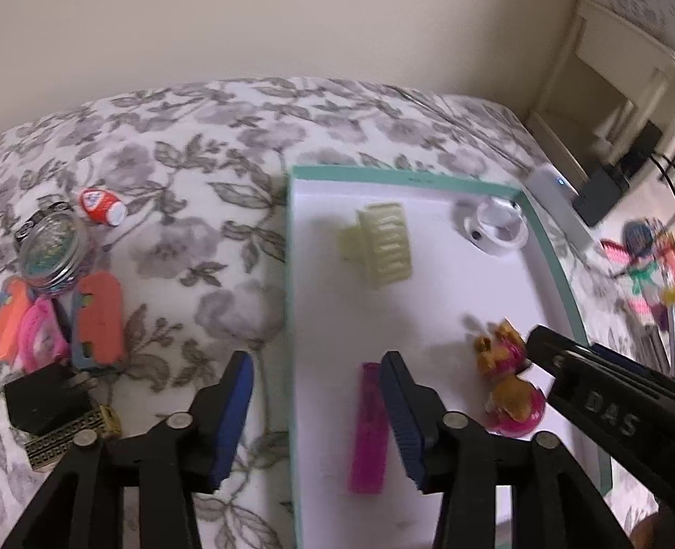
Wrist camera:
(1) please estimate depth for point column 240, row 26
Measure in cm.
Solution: 33.0 centimetres
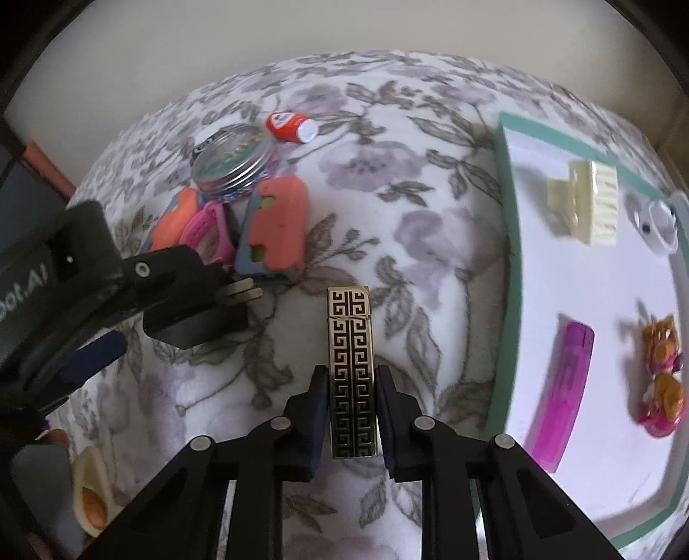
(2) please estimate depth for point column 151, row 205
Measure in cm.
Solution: 21.0 centimetres
